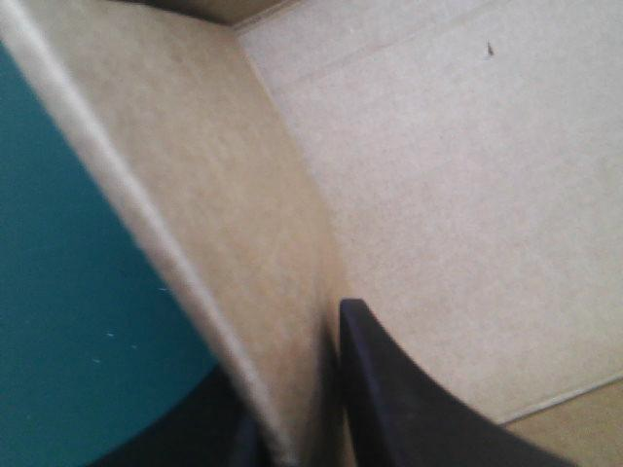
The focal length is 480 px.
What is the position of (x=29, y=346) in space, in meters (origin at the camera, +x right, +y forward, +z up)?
(-0.111, 0.195, -0.055)

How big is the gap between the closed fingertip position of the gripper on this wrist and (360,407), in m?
0.034

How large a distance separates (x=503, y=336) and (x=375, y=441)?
148 millimetres

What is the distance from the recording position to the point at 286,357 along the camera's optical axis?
0.277 ft

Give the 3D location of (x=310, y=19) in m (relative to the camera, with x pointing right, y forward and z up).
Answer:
(0.001, 0.165, 0.065)

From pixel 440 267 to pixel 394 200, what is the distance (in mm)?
33

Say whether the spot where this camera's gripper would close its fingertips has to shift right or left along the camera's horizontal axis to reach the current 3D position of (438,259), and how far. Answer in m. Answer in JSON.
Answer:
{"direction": "right", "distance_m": 0.050}

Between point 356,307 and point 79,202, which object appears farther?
point 79,202

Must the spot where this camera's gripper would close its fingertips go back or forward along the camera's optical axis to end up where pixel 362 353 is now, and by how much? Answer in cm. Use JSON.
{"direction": "back", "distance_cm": 3.1}

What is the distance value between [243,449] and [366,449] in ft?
0.090

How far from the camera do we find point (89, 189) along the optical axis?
0.180 meters

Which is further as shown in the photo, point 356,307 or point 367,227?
point 367,227

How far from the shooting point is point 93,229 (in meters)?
0.185

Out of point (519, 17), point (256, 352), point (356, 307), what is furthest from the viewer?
point (519, 17)

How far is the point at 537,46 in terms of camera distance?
170 millimetres

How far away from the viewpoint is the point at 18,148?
0.176 metres

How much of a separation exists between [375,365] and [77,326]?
0.151 m

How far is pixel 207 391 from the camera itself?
0.260ft

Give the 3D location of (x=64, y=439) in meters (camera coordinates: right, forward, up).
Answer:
(-0.103, 0.206, -0.098)

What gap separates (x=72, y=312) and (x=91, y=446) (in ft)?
0.204

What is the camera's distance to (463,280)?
0.191 m

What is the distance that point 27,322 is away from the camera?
19.2 centimetres

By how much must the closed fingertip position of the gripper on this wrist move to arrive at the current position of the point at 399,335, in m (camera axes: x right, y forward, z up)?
(0.036, 0.076, -0.020)

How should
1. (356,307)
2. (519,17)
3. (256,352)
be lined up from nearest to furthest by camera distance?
(256,352), (356,307), (519,17)

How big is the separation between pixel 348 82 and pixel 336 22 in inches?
0.79

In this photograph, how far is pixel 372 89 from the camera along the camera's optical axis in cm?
17.2
